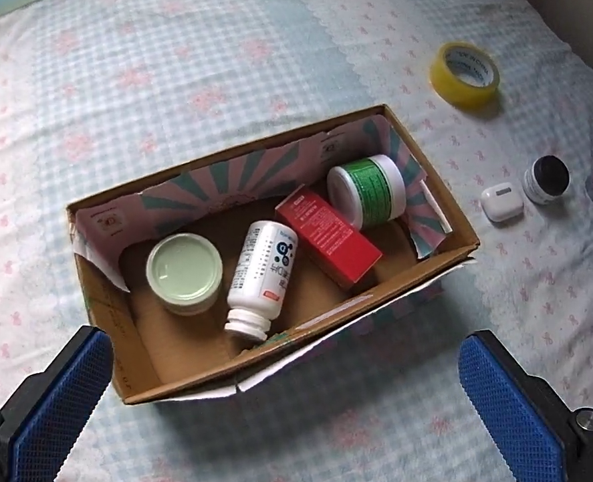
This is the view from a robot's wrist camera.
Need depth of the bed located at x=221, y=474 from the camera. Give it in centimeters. ~33.1 centimeters
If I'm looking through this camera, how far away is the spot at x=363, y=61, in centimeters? ~52.7 centimeters
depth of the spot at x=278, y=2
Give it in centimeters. ~56.1 centimeters
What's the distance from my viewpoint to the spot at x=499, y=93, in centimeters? ~53.5 centimeters
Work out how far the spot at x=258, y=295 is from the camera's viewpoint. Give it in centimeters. ~35.5 centimeters
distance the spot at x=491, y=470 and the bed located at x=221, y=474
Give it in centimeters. ~26.9 centimeters
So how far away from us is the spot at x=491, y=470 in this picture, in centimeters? ~34.2 centimeters
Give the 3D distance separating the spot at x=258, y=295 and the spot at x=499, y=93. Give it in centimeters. ~46.6 centimeters
